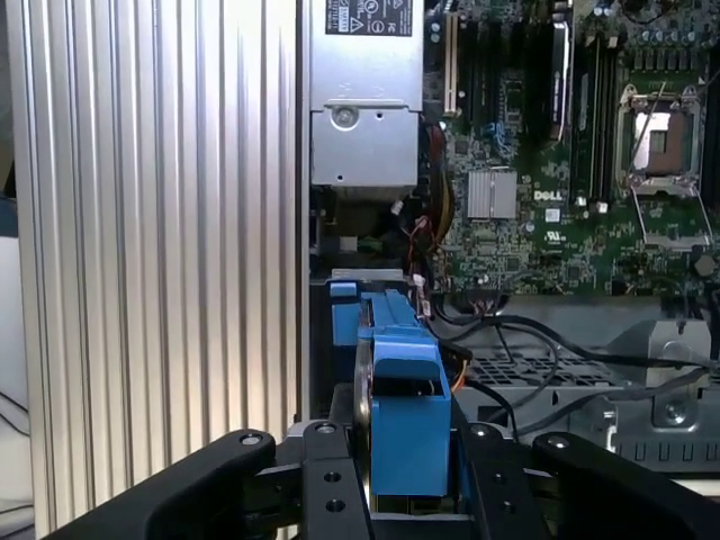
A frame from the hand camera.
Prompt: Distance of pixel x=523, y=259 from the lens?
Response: Pixel x=523, y=259 sits about 16.3 inches away.

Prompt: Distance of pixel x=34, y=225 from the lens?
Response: Pixel x=34, y=225 sits about 16.9 inches away.

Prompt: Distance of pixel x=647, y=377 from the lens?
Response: Pixel x=647, y=377 sits about 13.5 inches away.

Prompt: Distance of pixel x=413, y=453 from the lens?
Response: Pixel x=413, y=453 sits about 4.6 inches away.

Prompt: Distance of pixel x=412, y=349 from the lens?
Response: Pixel x=412, y=349 sits about 4.8 inches away.

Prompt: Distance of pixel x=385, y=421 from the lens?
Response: Pixel x=385, y=421 sits about 4.6 inches away.

